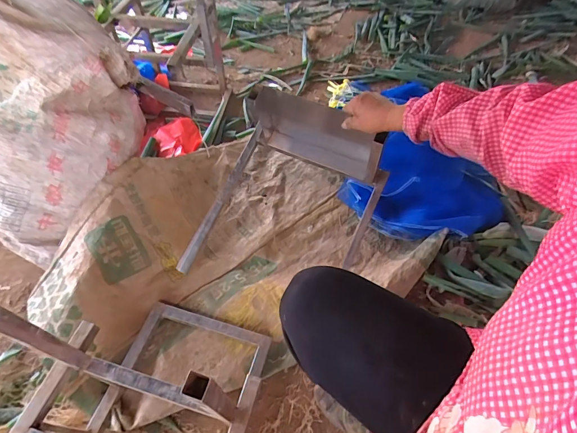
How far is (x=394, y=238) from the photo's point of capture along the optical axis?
94.7cm

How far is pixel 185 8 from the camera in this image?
2.017m

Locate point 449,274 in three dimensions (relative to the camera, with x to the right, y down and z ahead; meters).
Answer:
(0.401, 0.143, 0.851)

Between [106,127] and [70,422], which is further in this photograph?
[106,127]

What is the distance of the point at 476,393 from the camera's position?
0.872 feet

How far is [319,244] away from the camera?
3.177 ft

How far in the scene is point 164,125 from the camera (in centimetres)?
132.1

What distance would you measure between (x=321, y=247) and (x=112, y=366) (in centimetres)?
57.2

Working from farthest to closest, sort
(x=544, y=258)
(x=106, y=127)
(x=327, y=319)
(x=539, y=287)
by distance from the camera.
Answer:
(x=106, y=127) > (x=327, y=319) > (x=544, y=258) > (x=539, y=287)

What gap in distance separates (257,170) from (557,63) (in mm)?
1518

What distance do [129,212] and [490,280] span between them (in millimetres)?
935

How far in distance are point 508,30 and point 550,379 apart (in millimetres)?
2167

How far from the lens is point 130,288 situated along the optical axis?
840 mm

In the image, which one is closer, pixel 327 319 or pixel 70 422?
pixel 327 319

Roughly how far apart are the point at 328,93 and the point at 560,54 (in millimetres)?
1153

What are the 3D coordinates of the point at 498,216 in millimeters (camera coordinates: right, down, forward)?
(602, 1, 980)

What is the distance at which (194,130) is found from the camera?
130.4 cm

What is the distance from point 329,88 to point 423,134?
3.356 feet

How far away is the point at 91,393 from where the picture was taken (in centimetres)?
71.3

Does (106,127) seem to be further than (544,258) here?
Yes

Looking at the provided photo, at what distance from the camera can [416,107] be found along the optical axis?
20.49 inches

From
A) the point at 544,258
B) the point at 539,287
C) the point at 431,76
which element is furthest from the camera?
the point at 431,76

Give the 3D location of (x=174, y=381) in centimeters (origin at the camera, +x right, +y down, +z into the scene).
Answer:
(-24.3, 35.3, 73.0)
